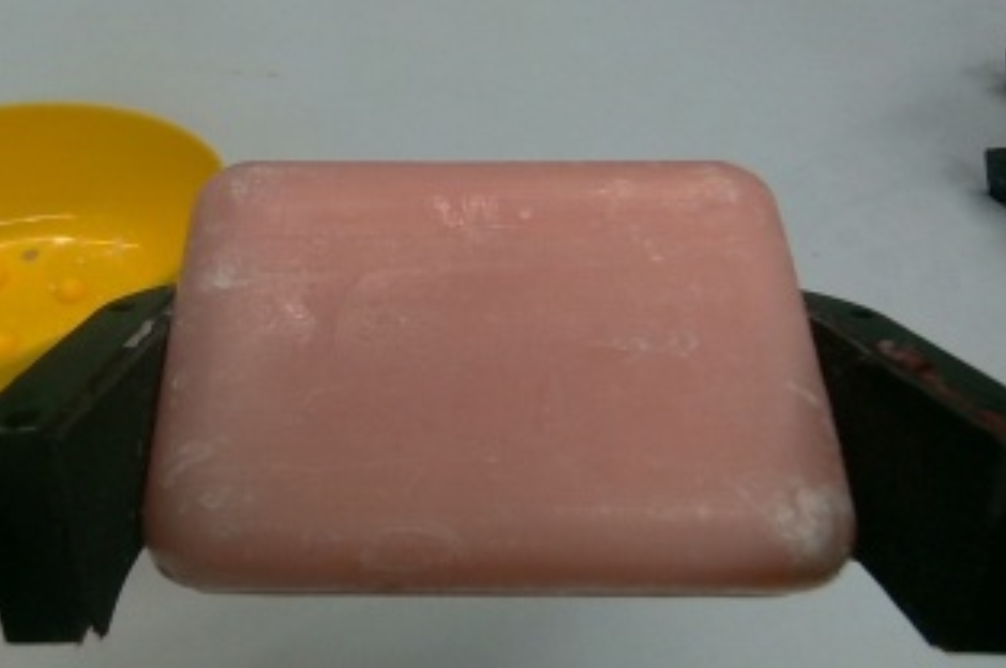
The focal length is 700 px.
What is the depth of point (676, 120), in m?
0.283
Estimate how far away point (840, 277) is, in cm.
24.8
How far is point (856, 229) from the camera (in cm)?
26.2
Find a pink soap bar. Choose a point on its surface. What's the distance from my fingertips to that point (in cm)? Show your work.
Where the fingertips would meet: pixel (467, 329), depth ≈ 11.4 cm
Pink soap bar: pixel (496, 403), depth ≈ 6.6 cm
Ahead = object depth - fingertip depth = 6.6 - 11.4 = -4.8 cm
Right of the fingertips ≈ -0.1 cm
Down from the fingertips ≈ 0.4 cm
Straight-line distance = √(ahead² + right² + down²) = √((-4.8)² + (-0.1)² + 0.4²) = 4.8 cm
